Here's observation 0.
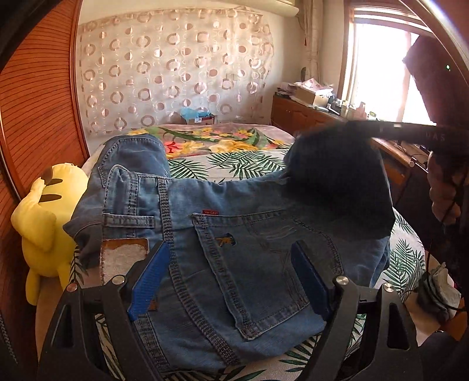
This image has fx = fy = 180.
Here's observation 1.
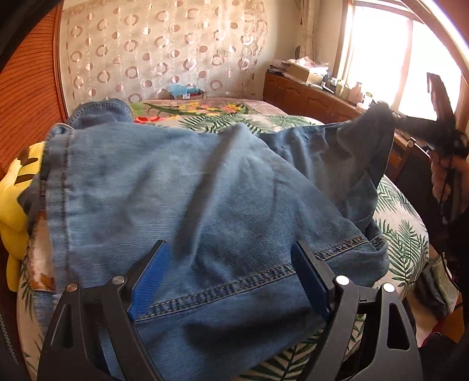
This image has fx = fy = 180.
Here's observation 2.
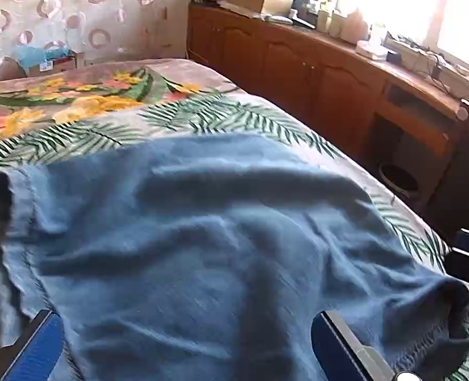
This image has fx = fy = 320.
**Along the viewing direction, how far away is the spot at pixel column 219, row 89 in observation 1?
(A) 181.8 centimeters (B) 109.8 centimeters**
(A)

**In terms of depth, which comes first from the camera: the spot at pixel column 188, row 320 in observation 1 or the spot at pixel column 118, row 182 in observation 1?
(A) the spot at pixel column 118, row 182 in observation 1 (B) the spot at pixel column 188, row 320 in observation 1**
(B)

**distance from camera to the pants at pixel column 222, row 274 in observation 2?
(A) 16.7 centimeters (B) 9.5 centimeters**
(A)

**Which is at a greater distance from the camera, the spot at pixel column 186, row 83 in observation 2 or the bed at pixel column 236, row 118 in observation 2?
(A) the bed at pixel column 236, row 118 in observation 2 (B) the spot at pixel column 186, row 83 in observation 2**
(B)

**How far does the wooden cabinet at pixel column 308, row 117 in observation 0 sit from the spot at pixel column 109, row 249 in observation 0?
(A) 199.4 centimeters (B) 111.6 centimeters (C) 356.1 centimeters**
(A)

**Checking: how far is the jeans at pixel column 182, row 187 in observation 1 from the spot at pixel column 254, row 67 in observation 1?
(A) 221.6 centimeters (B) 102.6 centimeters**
(A)

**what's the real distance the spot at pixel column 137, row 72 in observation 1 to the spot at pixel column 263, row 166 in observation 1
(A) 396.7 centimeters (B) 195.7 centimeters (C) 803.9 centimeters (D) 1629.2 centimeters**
(B)

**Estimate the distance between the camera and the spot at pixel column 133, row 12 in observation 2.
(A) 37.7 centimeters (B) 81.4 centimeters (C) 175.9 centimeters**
(C)

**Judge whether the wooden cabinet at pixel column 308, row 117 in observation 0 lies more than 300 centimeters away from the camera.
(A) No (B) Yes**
(A)

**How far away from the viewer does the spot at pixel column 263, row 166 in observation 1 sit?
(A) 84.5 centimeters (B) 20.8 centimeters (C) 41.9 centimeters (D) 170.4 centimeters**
(B)

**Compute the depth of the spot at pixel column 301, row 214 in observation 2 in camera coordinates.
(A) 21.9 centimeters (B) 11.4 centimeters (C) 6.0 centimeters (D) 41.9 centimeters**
(A)

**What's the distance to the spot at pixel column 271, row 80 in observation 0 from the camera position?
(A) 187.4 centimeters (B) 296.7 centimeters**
(A)

